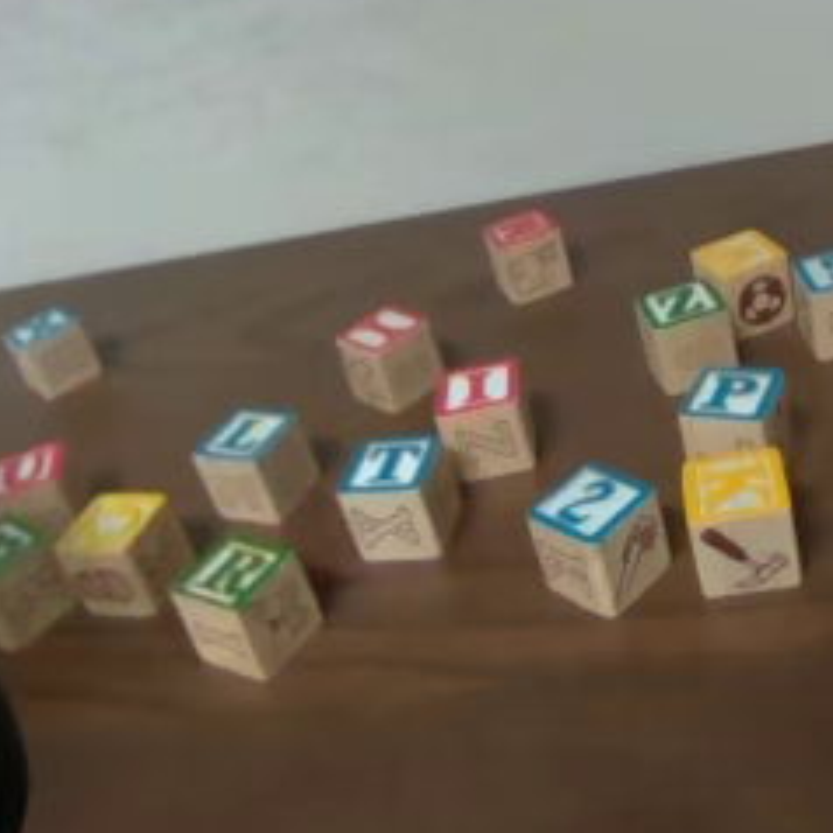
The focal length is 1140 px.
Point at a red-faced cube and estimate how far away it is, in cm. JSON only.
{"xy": [484, 421], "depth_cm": 40.3}
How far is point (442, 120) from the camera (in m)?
0.61
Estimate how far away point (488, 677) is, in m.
0.34
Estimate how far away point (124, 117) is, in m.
0.62
